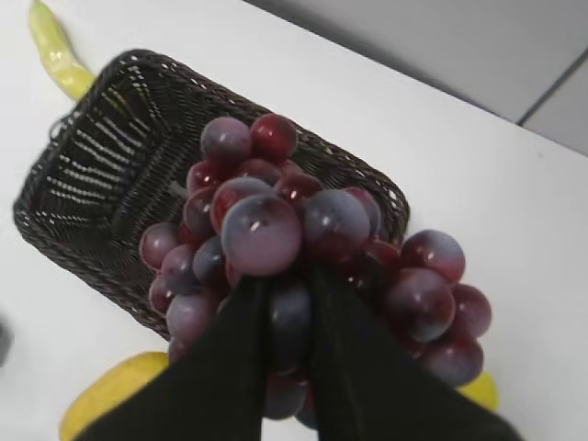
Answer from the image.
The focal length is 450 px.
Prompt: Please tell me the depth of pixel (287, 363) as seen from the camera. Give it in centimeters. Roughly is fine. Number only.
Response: 11

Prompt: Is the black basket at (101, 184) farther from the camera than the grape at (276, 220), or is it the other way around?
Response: black basket

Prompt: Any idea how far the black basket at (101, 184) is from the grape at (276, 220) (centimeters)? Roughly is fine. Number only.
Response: 41

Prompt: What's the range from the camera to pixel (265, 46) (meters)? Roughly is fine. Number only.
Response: 0.50

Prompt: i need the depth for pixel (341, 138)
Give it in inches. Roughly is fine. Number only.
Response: 18

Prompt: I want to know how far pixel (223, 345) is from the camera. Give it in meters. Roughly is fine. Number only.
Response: 0.08

